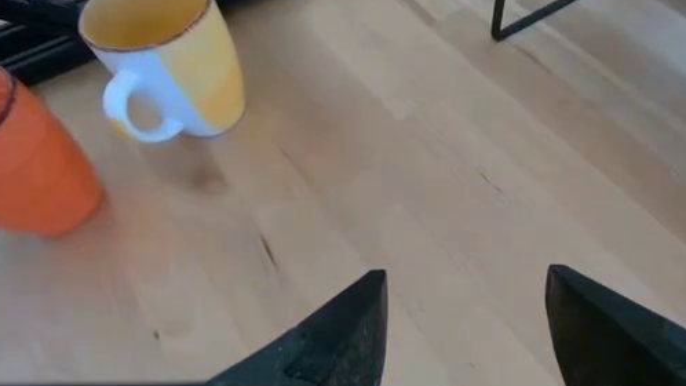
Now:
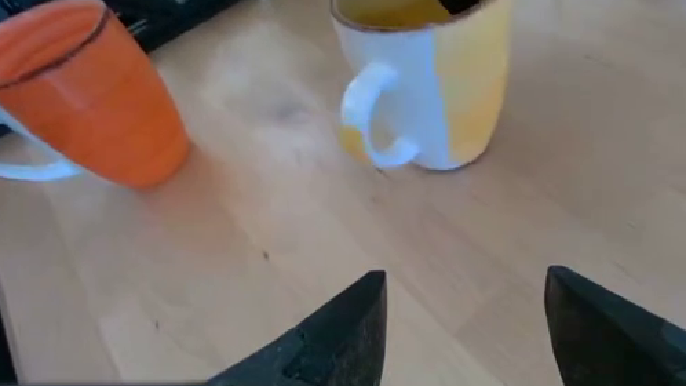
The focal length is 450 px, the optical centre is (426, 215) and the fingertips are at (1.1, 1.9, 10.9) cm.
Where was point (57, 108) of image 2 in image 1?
out of view
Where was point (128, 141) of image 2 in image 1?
[35, 205]
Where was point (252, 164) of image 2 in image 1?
[159, 229]
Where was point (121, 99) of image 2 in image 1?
[28, 173]
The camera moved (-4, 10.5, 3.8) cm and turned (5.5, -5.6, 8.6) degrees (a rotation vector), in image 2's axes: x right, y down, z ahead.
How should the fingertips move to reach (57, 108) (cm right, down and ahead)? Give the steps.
Match in image 1: out of view, so can't triangulate
Depth ≈ 24.1 cm
Right of the camera ≈ -20.1 cm
Down from the camera ≈ -5.8 cm
Offset = (right, down, depth) − fingertips = (-20.1, -5.8, 24.1) − (1.1, 1.9, 10.9) = (-21.2, -7.7, 13.2) cm
Between the fingers? no
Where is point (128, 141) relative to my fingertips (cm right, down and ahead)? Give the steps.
Match in image 1: (35, 205)
Lens distortion: small
Without the rotation = (35, 205) rotated by (-5.5, 5.6, -8.6) degrees = (109, 299)
Parallax in y = 299 − 141 = 158 px
Pixels from centre = 299 − 215 = 84 px
Depth = (focal length × move down − pixels from centre × move ahead) / parallax = (450 × 10.5 − 84 × 3.8) / 158 = (4725 − 319.2) / 158 = 4405.8 / 158 = 27.9 cm
Right of the camera ≈ -18.8 cm
Down from the camera ≈ -4.7 cm
Offset = (right, down, depth) − fingertips = (-18.8, -4.7, 27.9) − (1.1, 1.9, 10.9) = (-19.9, -6.6, 17.0) cm
Between the fingers? no
